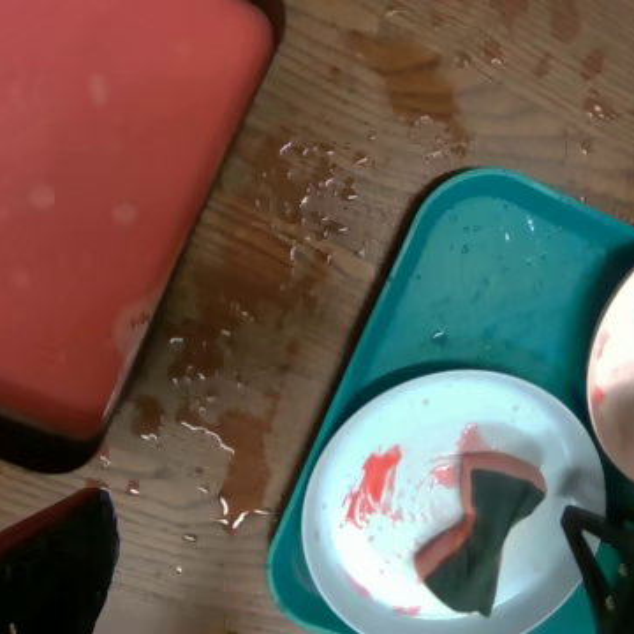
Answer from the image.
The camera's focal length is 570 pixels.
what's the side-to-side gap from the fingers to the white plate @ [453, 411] 3.6 centimeters right
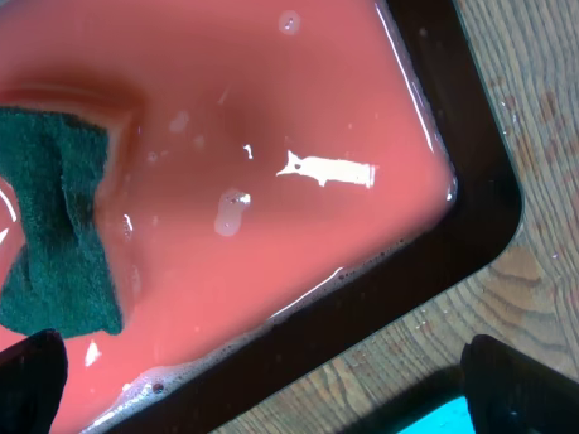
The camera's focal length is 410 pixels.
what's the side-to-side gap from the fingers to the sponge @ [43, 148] 7.4 centimeters left
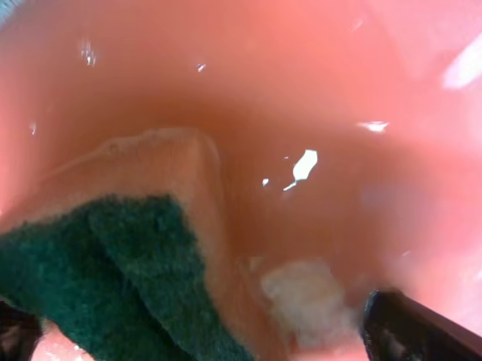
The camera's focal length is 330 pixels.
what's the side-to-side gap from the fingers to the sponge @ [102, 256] 1.8 centimeters left
